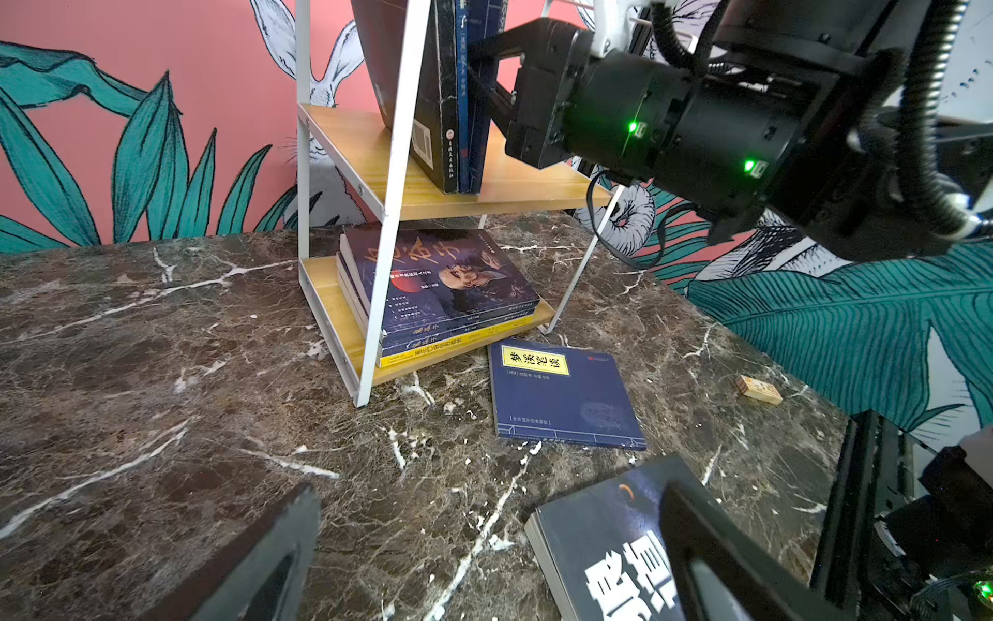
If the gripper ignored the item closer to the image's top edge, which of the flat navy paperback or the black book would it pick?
The flat navy paperback
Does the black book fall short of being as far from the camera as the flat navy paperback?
Yes
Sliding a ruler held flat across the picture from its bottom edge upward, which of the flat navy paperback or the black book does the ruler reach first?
The flat navy paperback
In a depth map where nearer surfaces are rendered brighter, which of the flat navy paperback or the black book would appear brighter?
The black book
